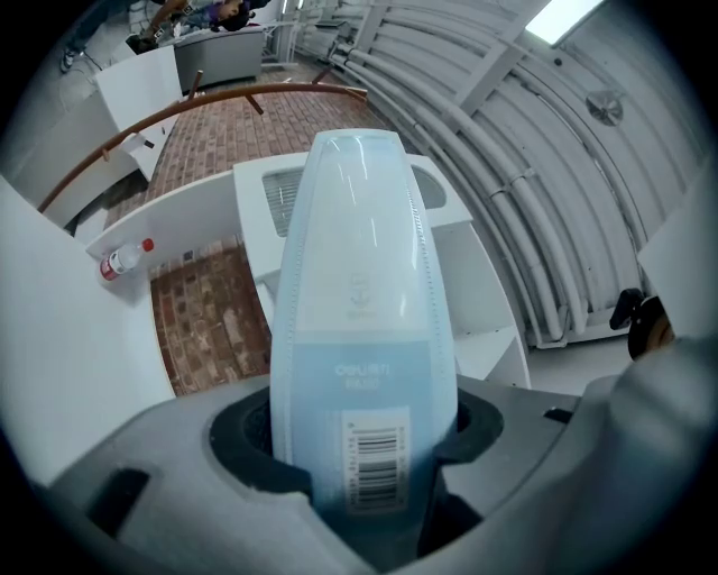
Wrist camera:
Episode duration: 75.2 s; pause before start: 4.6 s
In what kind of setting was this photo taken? An indoor room with white furniture
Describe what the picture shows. A fisheye view shows a gripper holding a pale blue, translucent object upright, with white furniture, a bottle with a red cap and a wall lined with pipes behind it.
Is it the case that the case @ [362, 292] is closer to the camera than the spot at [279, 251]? Yes.
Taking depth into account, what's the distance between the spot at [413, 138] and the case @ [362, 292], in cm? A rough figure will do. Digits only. 172
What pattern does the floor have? Reddish-brown brick pattern
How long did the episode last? The episode lasted 75.2 s.
